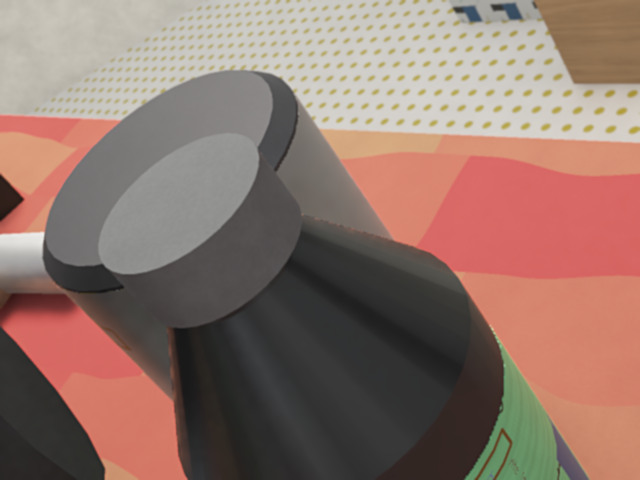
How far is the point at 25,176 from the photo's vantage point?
572 millimetres

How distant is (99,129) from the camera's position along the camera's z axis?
56.5cm

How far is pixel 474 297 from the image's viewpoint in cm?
33.1

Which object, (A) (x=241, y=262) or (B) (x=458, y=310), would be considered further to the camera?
(B) (x=458, y=310)

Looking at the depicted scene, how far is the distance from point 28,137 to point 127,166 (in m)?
0.369

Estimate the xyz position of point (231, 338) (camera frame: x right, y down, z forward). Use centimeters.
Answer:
(-1.4, 1.5, 16.4)

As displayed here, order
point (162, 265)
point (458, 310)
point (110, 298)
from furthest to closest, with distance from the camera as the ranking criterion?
1. point (110, 298)
2. point (458, 310)
3. point (162, 265)

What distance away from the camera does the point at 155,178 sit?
174 millimetres

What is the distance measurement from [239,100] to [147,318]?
5.7 cm

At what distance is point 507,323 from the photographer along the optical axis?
1.036 ft

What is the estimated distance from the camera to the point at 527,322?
0.312 meters

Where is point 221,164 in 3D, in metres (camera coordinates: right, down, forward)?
(-0.015, -0.012, 0.166)

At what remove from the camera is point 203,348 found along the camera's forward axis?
16.7cm

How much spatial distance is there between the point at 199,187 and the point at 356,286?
0.030 m

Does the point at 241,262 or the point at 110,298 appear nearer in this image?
the point at 241,262

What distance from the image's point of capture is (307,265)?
0.547 feet

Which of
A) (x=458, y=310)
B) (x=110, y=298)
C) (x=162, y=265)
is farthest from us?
(x=110, y=298)

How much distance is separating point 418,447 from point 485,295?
167mm

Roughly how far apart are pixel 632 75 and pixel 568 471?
4.663 feet

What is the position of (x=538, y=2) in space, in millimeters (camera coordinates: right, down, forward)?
(316, -343, 1527)

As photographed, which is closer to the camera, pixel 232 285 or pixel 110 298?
pixel 232 285

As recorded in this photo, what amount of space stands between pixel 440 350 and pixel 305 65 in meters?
1.985

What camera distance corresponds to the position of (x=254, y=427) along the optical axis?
0.167 metres
